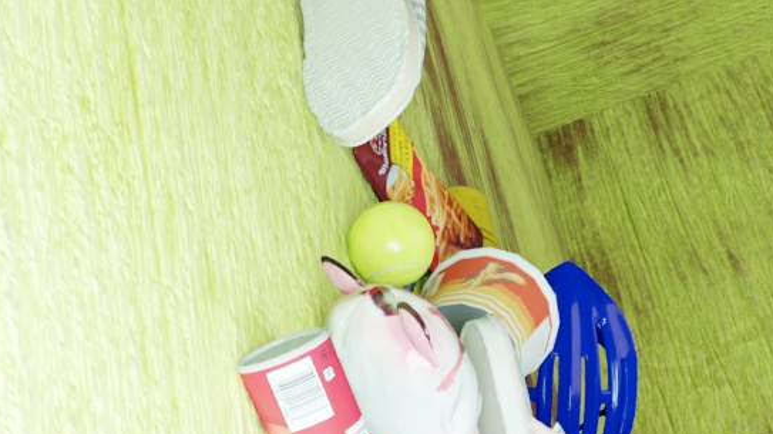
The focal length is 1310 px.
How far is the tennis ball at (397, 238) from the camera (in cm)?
98.8
